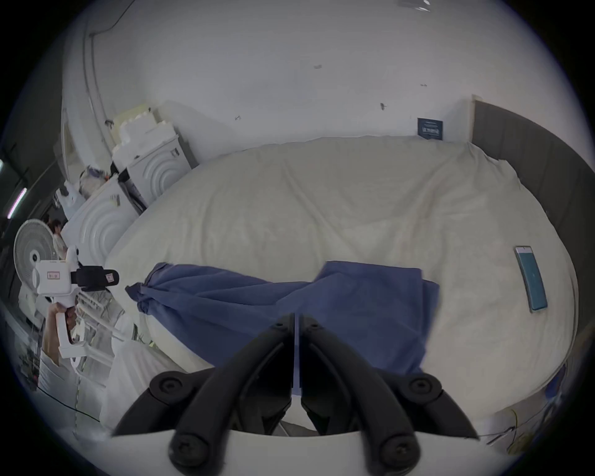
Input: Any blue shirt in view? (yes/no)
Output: Yes.
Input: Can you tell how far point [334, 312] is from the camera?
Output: 23 centimeters.
